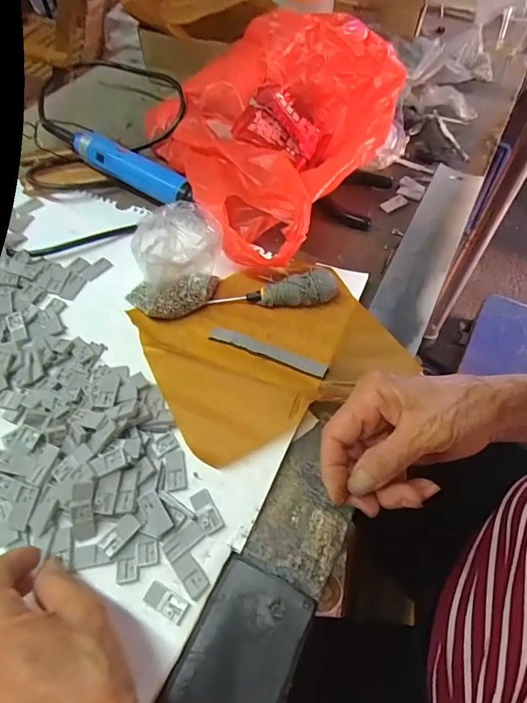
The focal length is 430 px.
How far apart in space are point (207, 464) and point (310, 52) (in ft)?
1.590

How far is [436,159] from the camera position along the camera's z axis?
1.738 feet

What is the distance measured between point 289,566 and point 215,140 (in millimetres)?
431

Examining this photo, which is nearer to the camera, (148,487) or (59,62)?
(148,487)

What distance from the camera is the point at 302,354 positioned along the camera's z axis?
36.5 centimetres

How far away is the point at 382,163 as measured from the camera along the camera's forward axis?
51.3 centimetres

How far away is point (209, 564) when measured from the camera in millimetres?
275

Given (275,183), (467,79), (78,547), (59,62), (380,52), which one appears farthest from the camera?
(59,62)

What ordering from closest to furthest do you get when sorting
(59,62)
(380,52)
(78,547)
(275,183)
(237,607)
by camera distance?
1. (237,607)
2. (78,547)
3. (275,183)
4. (380,52)
5. (59,62)

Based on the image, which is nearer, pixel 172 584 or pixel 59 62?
pixel 172 584

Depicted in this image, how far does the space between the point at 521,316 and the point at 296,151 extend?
0.867m

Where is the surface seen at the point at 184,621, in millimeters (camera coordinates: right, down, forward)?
(-46, 159, 252)

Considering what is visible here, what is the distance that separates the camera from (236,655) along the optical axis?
0.240m

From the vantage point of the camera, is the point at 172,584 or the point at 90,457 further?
the point at 90,457

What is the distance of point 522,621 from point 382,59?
0.508 meters

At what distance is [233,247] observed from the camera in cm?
38.5

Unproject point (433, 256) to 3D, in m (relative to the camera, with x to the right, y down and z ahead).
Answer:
(0.170, -0.095, 0.428)

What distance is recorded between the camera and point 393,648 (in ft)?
1.289

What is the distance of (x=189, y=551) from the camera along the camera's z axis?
0.917ft

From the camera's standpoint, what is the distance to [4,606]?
0.198 metres

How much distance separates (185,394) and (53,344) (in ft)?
0.442

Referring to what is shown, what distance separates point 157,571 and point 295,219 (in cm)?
30.1

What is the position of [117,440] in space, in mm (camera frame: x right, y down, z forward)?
(-104, 63, 304)
